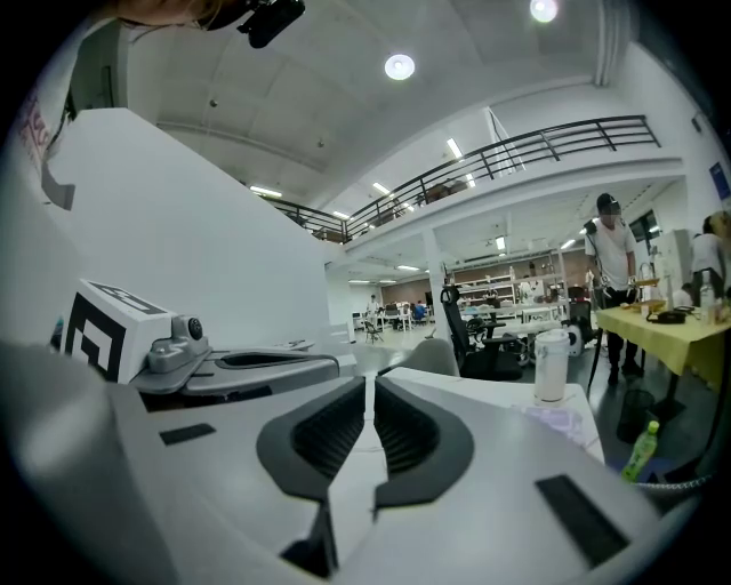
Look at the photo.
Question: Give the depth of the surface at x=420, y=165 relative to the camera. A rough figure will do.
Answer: 4.7 m, roughly.

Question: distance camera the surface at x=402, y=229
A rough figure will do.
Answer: The camera is 3.3 m from the surface at x=402, y=229.

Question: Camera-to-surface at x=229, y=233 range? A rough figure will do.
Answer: It's about 1.4 m away.

